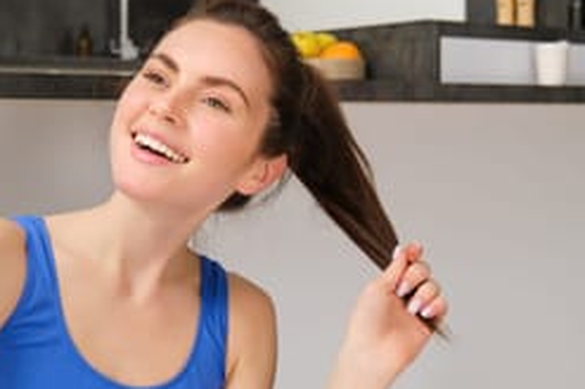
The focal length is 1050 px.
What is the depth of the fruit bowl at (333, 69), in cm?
234.0
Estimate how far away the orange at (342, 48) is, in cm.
241.2
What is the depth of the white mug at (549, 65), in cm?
261.9
